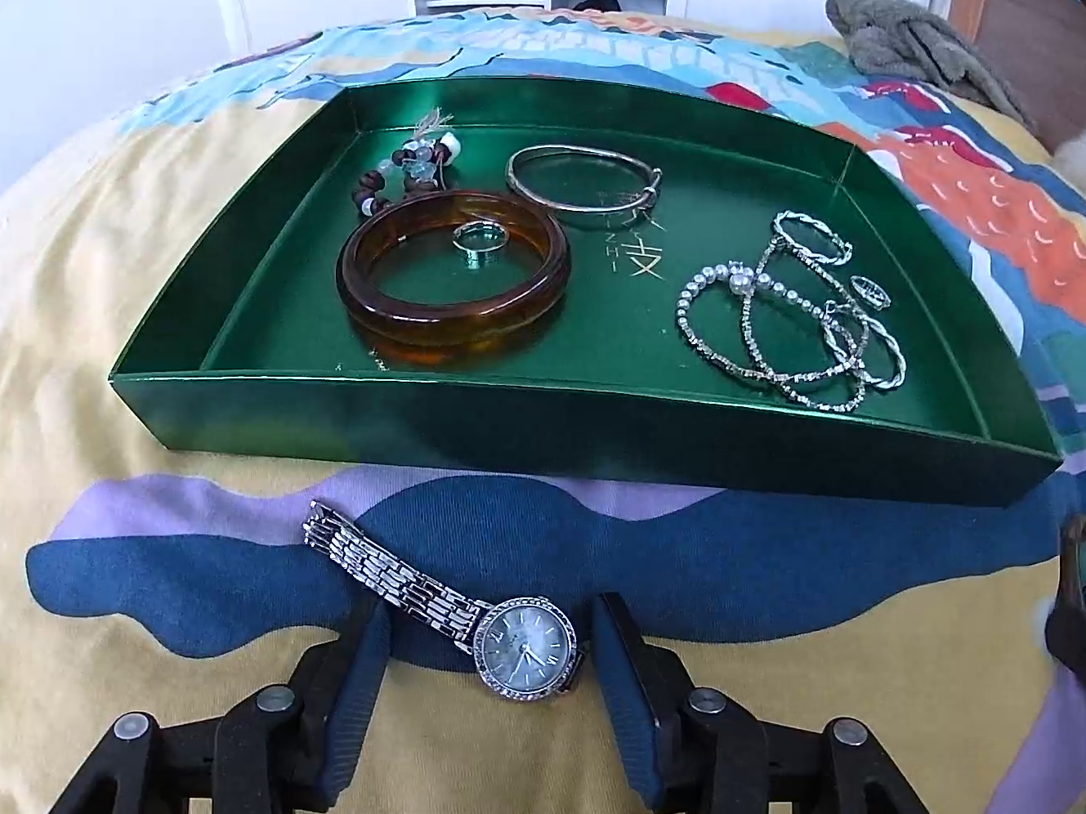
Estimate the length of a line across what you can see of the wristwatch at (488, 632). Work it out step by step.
Actual span ~ 5.5 cm
Edges: (347, 572), (577, 670)
Span in pixels = sqrt((577 - 347)**2 + (670 - 572)**2) = 250 px
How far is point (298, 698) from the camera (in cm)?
7.5
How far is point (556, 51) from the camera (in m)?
0.335
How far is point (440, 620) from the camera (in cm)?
10.3
